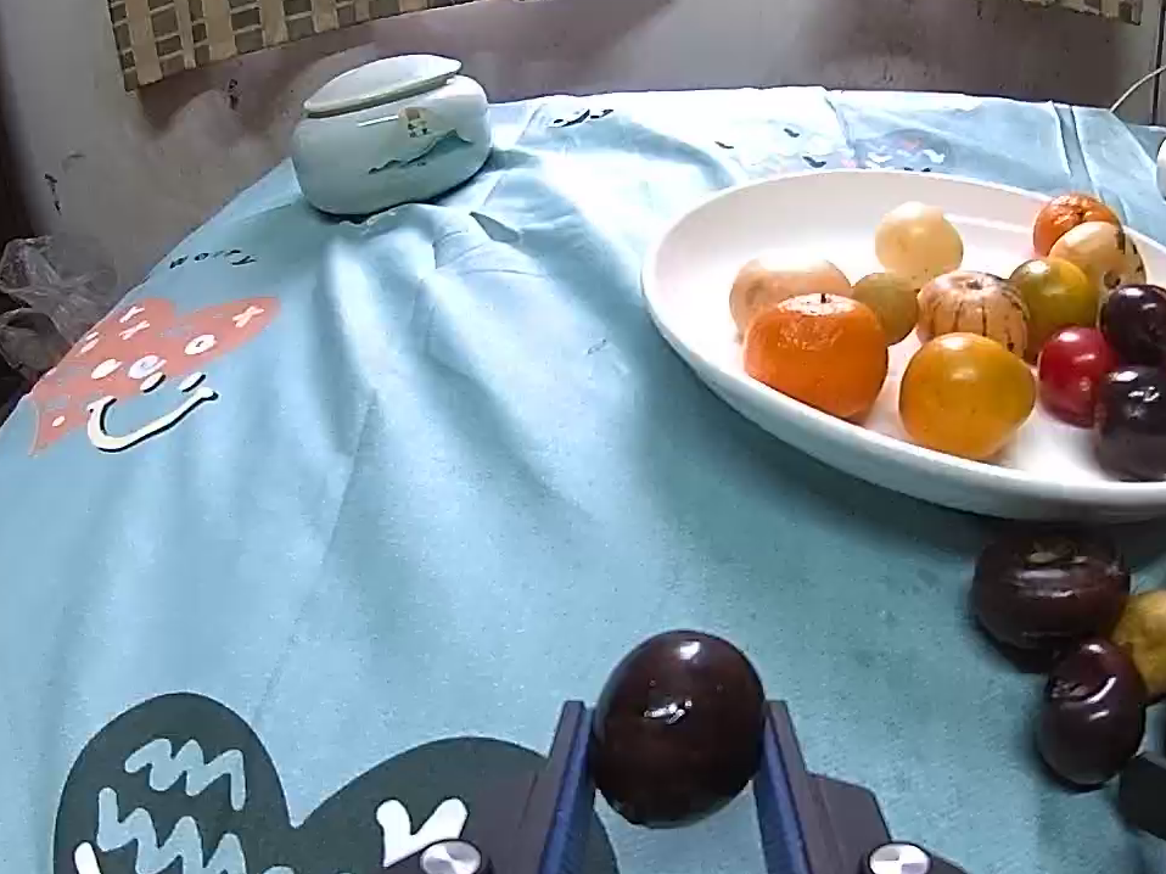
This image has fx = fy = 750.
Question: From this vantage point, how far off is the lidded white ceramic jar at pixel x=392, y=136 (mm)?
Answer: 385

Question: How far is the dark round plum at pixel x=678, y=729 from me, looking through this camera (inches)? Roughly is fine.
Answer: 4

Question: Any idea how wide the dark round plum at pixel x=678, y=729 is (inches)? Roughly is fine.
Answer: 1

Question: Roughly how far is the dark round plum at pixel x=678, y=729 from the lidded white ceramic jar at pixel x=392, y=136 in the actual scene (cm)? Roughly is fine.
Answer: 42

